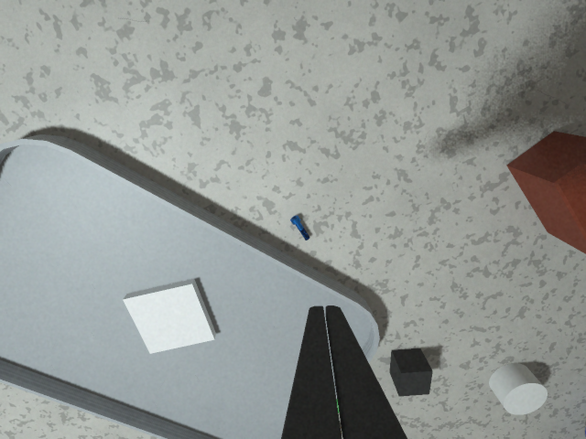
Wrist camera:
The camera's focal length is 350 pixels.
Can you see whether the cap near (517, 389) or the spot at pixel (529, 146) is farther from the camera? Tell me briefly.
It would be the cap near (517, 389).
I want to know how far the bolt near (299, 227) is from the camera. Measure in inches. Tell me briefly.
It's roughly 9.2 inches from the lens.
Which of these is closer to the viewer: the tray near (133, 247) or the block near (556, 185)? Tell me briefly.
Closer: the block
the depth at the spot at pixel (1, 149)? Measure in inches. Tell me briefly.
I'd estimate 7.7 inches.
